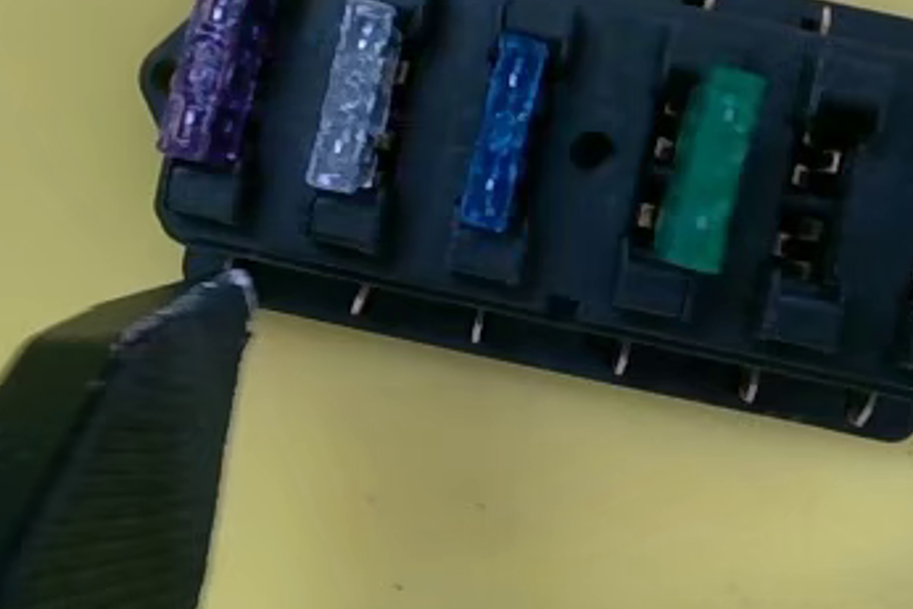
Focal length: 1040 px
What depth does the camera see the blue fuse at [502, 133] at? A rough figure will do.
Looks like 0.11 m.

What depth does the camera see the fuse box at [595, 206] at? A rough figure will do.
Looks like 0.12 m.

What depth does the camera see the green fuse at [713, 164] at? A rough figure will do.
Looks like 0.11 m.

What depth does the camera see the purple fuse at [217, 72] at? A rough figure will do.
Looks like 0.11 m.

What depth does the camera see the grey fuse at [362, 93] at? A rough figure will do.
Looks like 0.11 m.

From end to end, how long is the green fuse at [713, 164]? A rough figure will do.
Around 0.02 m long.

